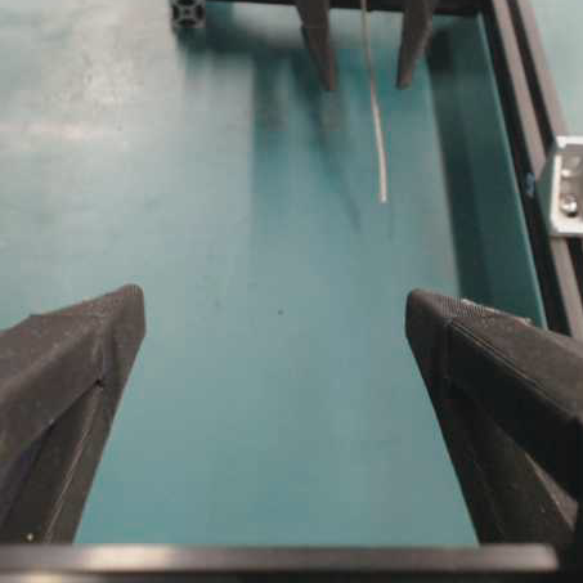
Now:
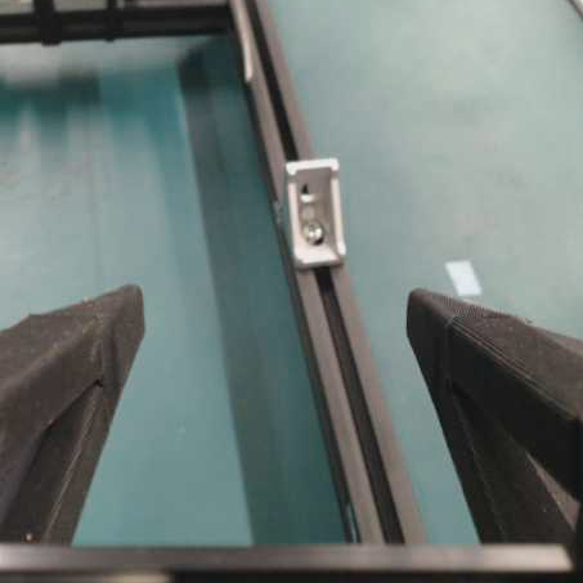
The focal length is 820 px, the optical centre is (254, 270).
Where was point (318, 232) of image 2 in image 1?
[573, 205]
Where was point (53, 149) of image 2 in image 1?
[307, 106]
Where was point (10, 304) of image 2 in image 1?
[267, 234]
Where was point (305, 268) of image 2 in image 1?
[559, 236]
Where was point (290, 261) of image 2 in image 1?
[541, 229]
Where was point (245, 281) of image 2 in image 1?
[483, 245]
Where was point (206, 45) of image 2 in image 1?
[453, 26]
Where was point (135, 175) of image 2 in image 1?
[383, 137]
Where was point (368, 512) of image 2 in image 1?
out of view
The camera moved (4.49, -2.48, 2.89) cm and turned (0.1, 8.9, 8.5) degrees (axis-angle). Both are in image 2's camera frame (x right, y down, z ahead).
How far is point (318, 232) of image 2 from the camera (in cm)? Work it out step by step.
Same point in image 1: (573, 205)
Lens distortion: small
With the camera's turn undone = (573, 205) rotated by (-0.1, -8.9, -8.5) degrees = (422, 174)
Shift in x = 422 - 318 = 104 px
Pixels from centre = 422 - 254 = 168 px
Depth = (focal length · move right - pixels from centre · move ahead) / shift = (820 · 4.49 - 168 · 2.89) / 104 = (3681.8 - 485.52) / 104 = 3196.28 / 104 = 30.7 cm
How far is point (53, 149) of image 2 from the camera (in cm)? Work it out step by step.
Same point in image 1: (307, 106)
Lens distortion: small
With the camera's turn undone = (307, 106) rotated by (-0.1, -8.9, -8.5) degrees = (155, 110)
Shift in x = 155 - 53 = 102 px
Pixels from centre = 155 - 254 = -99 px
Depth = (focal length · move right - pixels from centre · move ahead) / shift = (820 · 4.49 - (-99) · 2.89) / 102 = (3681.8 - (-286.11)) / 102 = 3967.91 / 102 = 38.9 cm
